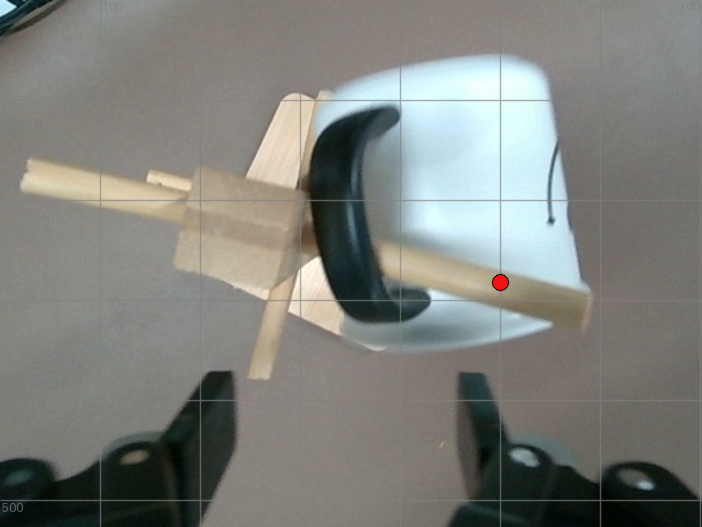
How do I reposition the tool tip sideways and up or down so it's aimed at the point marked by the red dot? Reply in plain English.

To line the gripper up with the point marked by the red dot, it should move 4.0 centimeters to the right and 4.2 centimeters up.

